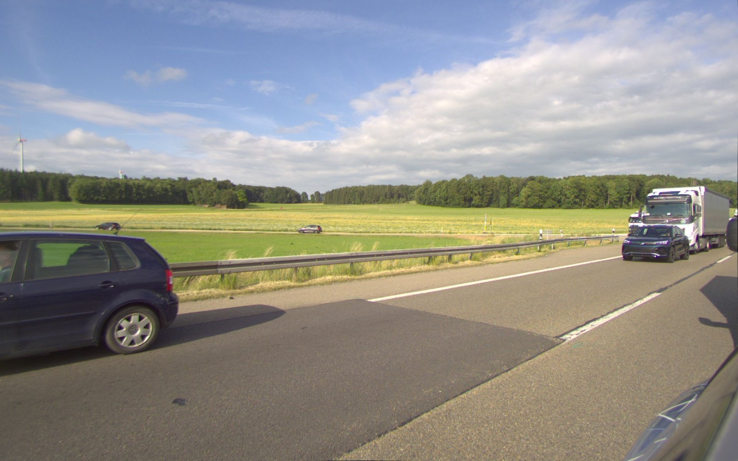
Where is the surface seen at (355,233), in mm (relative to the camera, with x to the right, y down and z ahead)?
(-1490, 1252, 64345)

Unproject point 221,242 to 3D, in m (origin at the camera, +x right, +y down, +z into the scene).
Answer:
(-18.44, 2.06, 49.47)

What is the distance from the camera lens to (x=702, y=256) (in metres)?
19.5

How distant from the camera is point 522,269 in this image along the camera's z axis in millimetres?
13775

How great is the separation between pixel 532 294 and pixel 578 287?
182cm

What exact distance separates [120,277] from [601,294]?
913cm

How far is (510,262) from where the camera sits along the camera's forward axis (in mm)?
16251

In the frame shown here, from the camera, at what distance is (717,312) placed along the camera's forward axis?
6707 mm

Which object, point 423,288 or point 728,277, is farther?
point 728,277

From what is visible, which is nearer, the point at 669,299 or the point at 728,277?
the point at 669,299

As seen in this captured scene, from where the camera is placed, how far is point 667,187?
23.3 meters

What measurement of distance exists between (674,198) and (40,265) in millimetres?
28018

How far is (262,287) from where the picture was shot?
9.13 metres

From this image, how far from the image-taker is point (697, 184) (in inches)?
885

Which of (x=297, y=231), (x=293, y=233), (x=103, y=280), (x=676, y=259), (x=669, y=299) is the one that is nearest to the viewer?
(x=103, y=280)

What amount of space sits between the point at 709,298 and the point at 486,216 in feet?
203

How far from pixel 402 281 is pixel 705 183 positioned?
23.5 m

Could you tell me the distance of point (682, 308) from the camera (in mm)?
7067

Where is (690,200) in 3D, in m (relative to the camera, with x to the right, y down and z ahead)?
(18.57, -1.39, 21.73)

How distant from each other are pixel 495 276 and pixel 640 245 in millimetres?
9679

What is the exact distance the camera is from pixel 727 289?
915 cm

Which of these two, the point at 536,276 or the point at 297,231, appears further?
the point at 297,231

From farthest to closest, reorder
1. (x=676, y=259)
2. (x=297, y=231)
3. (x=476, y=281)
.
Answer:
(x=297, y=231) → (x=676, y=259) → (x=476, y=281)
